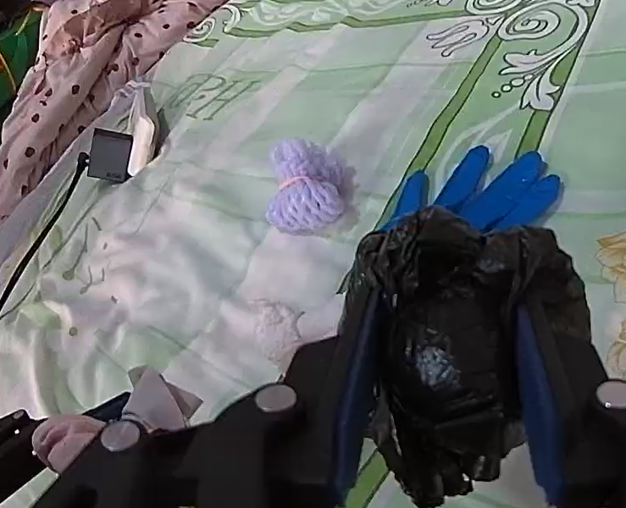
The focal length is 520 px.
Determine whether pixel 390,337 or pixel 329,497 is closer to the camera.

Pixel 329,497.

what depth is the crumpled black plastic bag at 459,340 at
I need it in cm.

11.4 centimeters.

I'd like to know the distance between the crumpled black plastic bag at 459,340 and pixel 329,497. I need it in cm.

5.4 centimeters.

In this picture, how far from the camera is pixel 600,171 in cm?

28.2 centimeters.

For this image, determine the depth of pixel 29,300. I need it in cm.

50.3 centimeters.

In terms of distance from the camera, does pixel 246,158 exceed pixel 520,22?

Yes.

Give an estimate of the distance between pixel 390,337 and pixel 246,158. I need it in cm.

41.7 centimeters.

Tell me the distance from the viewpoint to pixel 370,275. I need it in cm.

13.0 centimeters.

